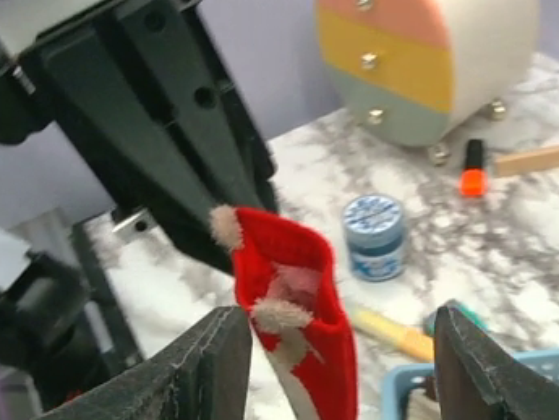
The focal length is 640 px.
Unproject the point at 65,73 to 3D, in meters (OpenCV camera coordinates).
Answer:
(-0.075, -0.048, 0.238)

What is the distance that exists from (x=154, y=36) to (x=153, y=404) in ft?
0.594

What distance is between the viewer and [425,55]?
0.694m

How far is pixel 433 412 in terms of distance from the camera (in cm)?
47.6

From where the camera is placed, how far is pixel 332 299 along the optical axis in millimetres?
193

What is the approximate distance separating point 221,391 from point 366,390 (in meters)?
0.487

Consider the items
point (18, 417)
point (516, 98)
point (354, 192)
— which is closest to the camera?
point (18, 417)

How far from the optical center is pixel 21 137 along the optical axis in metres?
0.367

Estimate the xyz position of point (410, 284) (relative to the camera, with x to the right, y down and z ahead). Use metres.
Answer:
(0.140, 0.079, 0.663)

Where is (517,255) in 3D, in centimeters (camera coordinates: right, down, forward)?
(25.7, 4.9, 65.9)

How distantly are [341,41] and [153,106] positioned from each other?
1.909 feet

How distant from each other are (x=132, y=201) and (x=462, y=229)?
1.649 feet

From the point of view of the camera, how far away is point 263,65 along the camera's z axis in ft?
2.999

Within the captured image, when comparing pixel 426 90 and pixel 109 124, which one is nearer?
pixel 109 124

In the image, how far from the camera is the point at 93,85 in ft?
0.788

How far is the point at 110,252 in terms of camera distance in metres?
0.810

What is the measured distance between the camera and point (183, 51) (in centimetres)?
24.7

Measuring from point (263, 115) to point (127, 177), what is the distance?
2.341 ft

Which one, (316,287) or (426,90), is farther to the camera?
(426,90)

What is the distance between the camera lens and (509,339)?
1.912 feet

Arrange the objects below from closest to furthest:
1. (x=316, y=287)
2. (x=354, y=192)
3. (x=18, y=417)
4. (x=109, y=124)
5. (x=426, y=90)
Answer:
(x=316, y=287) → (x=109, y=124) → (x=18, y=417) → (x=426, y=90) → (x=354, y=192)

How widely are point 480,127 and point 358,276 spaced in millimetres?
308

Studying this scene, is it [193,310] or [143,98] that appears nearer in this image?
[143,98]
